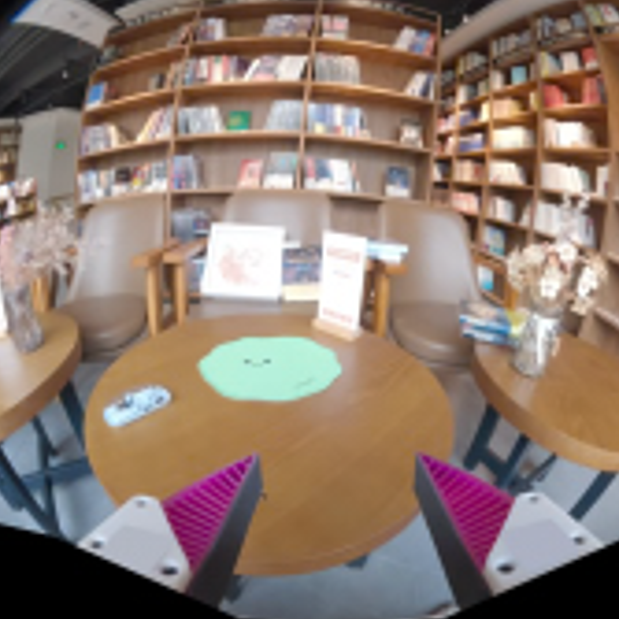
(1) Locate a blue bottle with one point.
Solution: not in frame
(2) Is the camera closer to the round wooden table located at (316, 450) than to the spot at (554, 202)? True or false?
Solution: true
